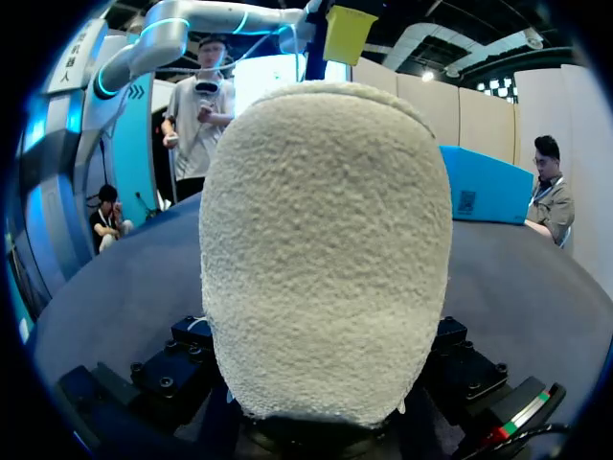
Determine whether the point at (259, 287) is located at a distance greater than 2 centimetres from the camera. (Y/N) Y
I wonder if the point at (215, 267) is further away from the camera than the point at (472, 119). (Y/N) N
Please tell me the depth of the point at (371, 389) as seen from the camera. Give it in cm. 3.9 centimetres
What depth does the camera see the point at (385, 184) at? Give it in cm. 4.1 centimetres
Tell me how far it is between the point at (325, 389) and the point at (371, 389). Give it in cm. 1.2 centimetres
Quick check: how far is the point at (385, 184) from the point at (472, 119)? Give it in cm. 273.4 centimetres
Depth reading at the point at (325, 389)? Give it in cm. 3.9 centimetres
